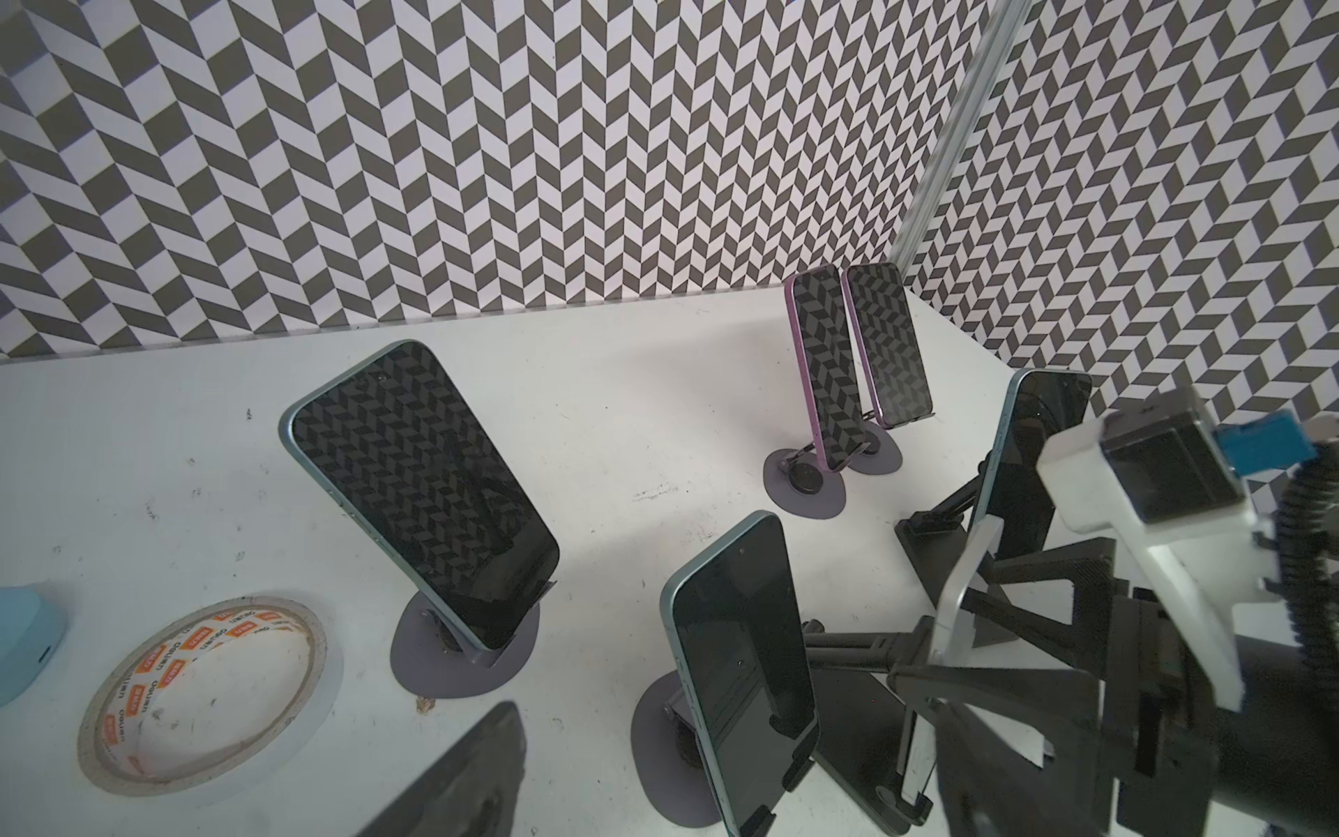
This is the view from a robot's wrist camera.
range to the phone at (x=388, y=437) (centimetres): 21
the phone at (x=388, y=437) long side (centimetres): 15
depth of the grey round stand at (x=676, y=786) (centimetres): 27
